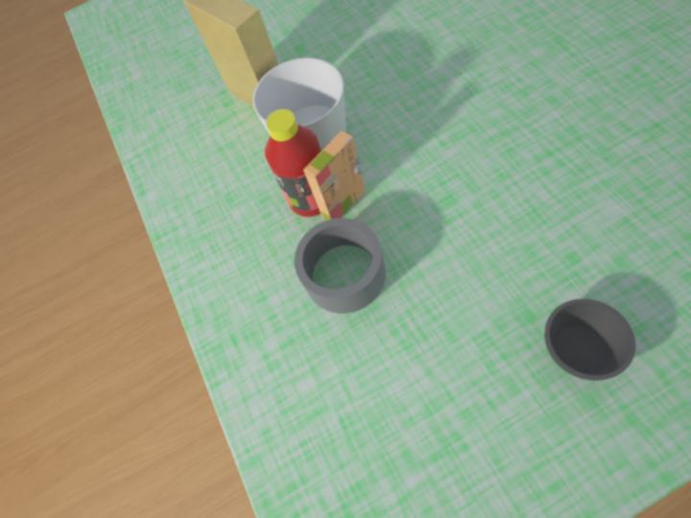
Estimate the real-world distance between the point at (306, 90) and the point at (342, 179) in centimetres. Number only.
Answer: 18.0
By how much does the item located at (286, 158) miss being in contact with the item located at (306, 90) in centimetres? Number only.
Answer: 1.3
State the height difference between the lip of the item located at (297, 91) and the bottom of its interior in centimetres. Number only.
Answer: 7.2
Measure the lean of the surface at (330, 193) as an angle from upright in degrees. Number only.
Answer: 0
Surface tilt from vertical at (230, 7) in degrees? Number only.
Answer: 90
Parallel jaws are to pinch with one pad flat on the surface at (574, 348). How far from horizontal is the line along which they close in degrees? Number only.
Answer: 90
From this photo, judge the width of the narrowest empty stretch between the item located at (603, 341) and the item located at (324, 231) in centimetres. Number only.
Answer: 16.8
